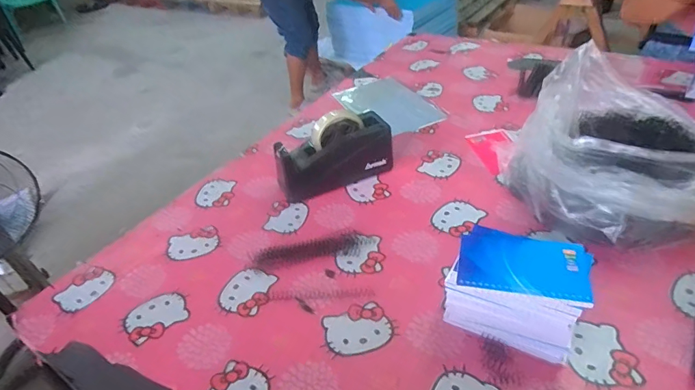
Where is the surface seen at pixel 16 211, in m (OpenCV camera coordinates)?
(-1.007, 0.051, 1.341)

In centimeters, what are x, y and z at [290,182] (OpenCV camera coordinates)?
(-9.7, -2.2, 75.0)

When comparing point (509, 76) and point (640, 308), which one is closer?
point (640, 308)

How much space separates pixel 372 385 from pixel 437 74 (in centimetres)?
86.5

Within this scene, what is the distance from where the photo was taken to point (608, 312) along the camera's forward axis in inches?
20.82

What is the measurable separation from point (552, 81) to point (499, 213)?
226 mm

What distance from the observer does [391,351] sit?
1.705 ft

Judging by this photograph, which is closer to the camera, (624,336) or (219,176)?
(624,336)

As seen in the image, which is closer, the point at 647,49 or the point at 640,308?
the point at 640,308

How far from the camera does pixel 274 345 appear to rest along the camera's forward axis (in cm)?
53.9

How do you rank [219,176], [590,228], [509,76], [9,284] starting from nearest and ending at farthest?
1. [590,228]
2. [219,176]
3. [509,76]
4. [9,284]

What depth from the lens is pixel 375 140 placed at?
0.77 m

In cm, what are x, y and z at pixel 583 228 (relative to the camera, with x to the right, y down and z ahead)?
(32.3, 4.6, 60.1)

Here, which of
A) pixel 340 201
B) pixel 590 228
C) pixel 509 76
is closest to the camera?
pixel 590 228

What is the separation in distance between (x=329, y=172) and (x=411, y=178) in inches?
5.88

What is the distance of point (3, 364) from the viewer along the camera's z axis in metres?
1.64

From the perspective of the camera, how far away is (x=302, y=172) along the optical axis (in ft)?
2.45

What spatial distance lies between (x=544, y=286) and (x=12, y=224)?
1580 mm

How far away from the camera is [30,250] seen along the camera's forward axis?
2372mm

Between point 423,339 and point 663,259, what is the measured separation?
1.124ft

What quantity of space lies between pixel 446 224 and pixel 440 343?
21.6 centimetres

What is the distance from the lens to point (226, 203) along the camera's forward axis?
795 mm

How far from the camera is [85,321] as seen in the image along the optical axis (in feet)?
1.98
